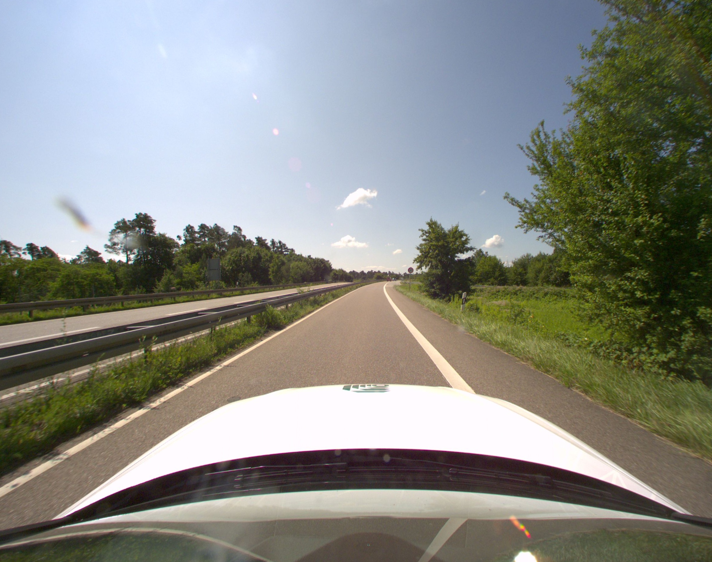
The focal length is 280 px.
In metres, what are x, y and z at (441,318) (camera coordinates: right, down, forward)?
(3.17, 1.38, 10.37)

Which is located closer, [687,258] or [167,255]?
[687,258]

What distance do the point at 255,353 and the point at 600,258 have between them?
274 inches

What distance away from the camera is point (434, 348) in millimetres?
6011

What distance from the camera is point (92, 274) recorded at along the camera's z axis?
56.3 metres

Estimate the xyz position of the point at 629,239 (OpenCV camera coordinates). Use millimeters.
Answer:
(4235, -630, 4270)

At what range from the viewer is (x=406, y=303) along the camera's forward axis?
17.1 m

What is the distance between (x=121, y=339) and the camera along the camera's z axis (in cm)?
407

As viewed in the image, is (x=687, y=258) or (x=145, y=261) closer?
(x=687, y=258)

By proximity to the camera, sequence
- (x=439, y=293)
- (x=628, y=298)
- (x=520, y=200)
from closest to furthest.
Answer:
1. (x=628, y=298)
2. (x=520, y=200)
3. (x=439, y=293)

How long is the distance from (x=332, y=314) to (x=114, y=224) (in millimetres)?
87710

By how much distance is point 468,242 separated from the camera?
2003 cm

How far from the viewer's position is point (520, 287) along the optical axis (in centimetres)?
3281

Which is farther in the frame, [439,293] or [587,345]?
[439,293]

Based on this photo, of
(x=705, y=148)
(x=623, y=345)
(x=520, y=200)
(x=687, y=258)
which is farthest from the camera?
(x=520, y=200)

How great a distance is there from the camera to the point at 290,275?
55.0m

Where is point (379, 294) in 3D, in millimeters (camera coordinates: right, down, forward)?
(2203, 1250, 25701)

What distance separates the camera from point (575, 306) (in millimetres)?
5903

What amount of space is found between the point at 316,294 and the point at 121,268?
67.7 m

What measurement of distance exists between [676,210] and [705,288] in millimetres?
1280

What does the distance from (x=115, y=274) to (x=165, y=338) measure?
76.2 m

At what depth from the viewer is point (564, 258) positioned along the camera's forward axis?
22.8 ft

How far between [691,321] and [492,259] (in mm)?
63123
